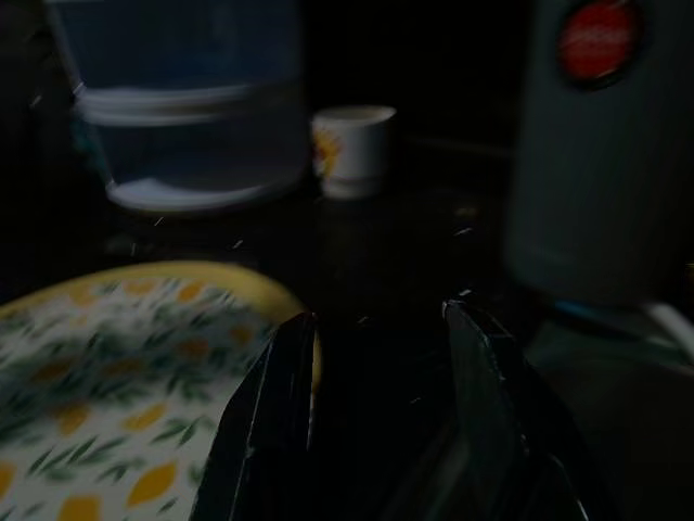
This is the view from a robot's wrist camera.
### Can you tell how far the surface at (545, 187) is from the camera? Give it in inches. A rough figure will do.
The distance from the camera to the surface at (545, 187) is 11 inches.

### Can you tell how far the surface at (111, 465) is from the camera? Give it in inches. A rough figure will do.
The distance from the camera to the surface at (111, 465) is 7 inches.

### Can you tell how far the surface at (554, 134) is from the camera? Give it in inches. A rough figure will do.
The distance from the camera to the surface at (554, 134) is 10 inches.

